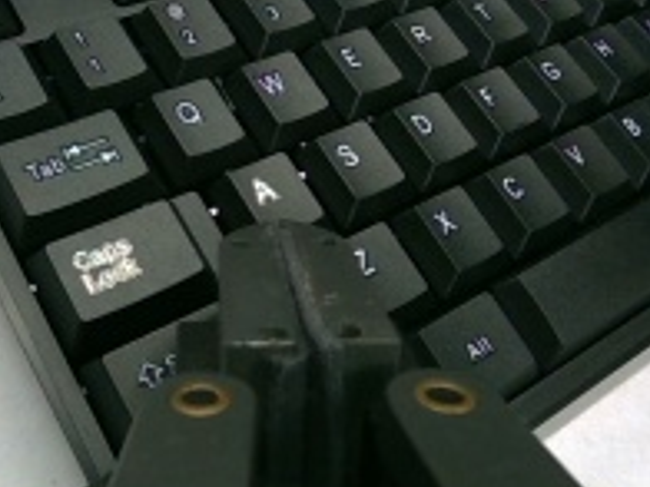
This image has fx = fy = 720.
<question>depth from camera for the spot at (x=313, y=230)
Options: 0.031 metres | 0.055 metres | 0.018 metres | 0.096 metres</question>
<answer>0.096 metres</answer>
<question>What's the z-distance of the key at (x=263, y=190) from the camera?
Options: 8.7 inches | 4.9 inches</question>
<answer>4.9 inches</answer>
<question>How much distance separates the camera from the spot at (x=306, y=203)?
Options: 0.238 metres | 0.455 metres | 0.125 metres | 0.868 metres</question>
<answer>0.125 metres</answer>
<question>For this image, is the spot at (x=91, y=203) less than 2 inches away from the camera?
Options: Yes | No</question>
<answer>No</answer>
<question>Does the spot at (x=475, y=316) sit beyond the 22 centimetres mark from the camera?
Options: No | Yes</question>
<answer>No</answer>
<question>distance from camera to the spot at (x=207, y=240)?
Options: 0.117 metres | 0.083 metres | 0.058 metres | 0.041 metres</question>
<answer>0.117 metres</answer>
